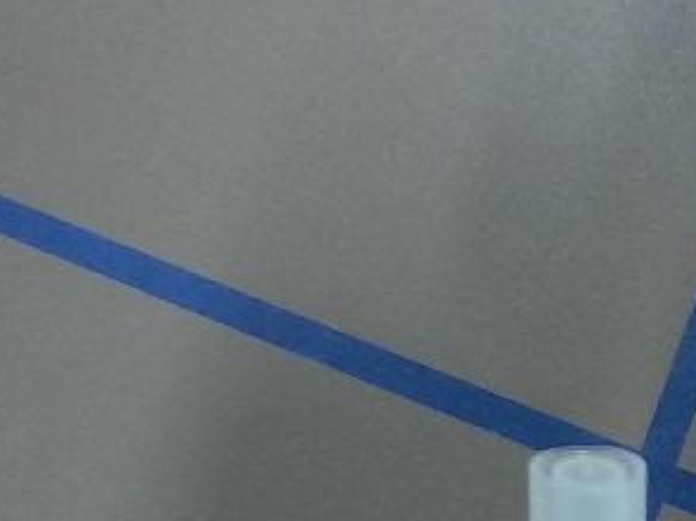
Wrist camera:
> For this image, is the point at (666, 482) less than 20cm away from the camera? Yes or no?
No
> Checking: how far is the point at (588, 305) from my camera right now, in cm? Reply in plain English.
Approximately 29.0cm.
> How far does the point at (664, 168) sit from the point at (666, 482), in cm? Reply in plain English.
About 8.4cm.
